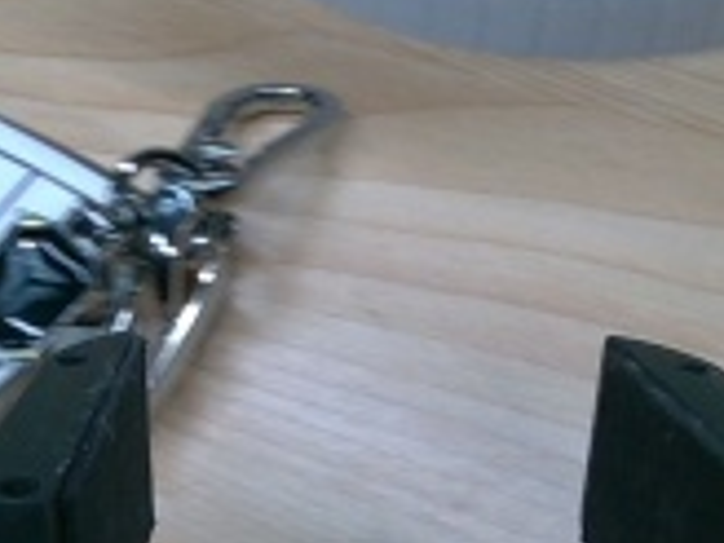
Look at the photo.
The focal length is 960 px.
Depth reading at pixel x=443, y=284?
155 mm from the camera.
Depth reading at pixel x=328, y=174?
169 mm from the camera.
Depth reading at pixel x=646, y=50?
181 mm from the camera.
